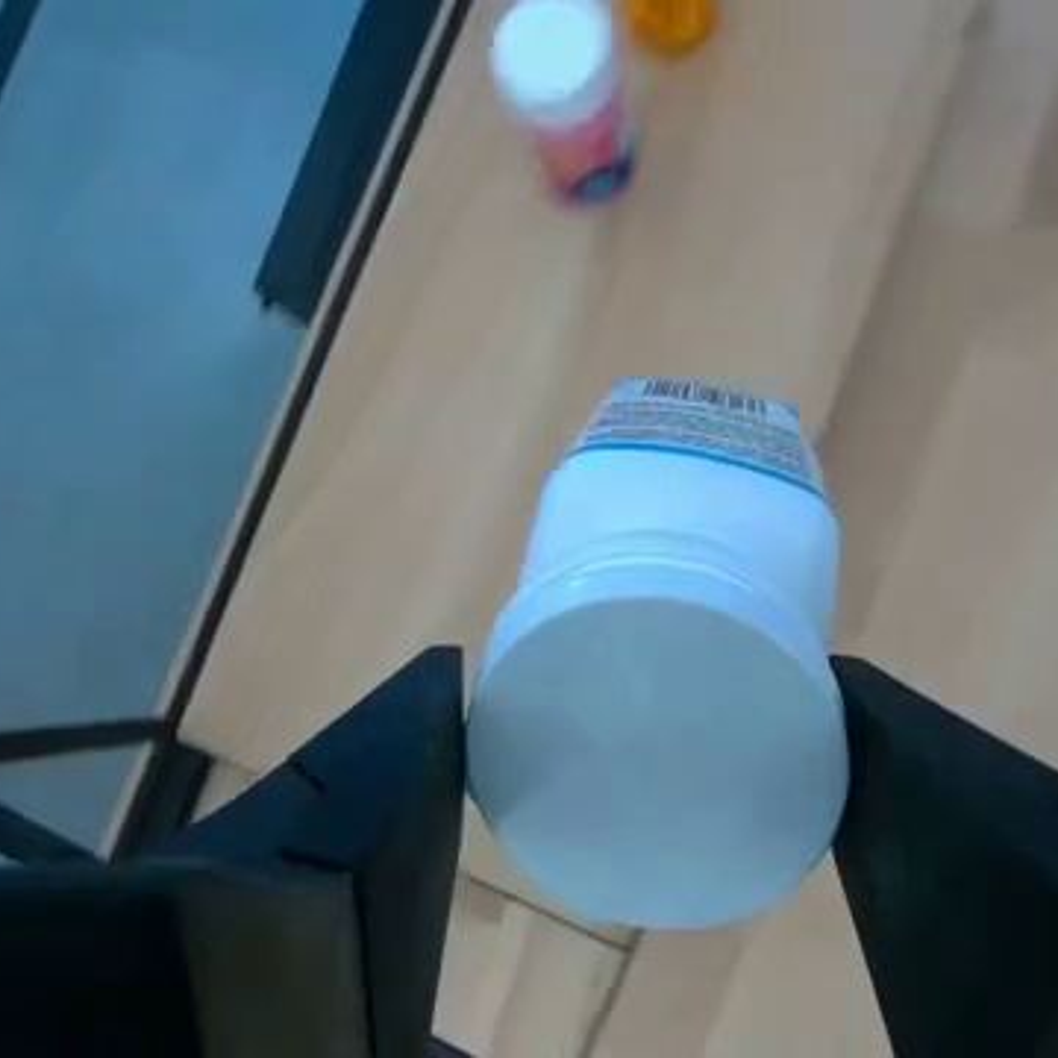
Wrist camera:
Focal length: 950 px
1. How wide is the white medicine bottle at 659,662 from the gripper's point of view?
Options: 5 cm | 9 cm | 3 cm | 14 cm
3 cm
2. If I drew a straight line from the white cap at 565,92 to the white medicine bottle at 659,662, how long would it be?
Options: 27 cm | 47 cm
27 cm
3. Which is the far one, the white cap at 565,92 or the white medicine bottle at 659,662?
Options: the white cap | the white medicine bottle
the white cap
